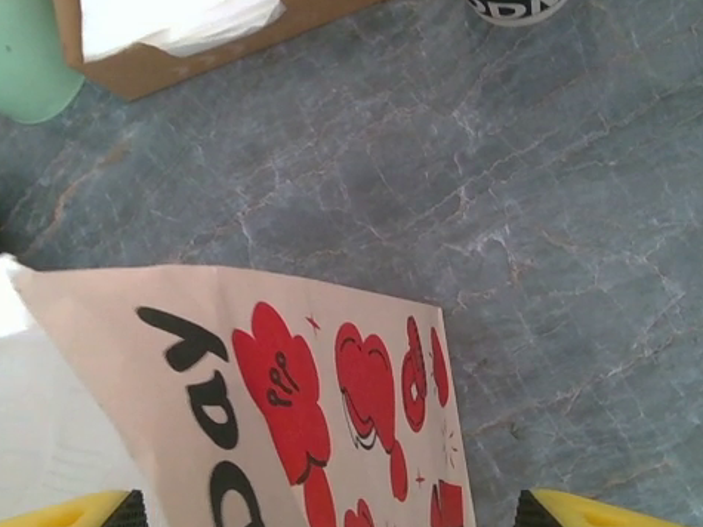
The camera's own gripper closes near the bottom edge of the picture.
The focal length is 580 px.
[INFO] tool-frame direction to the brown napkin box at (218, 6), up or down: up
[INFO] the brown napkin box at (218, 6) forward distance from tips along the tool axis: 306 millimeters
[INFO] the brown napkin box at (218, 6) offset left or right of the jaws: left: 64 millimeters
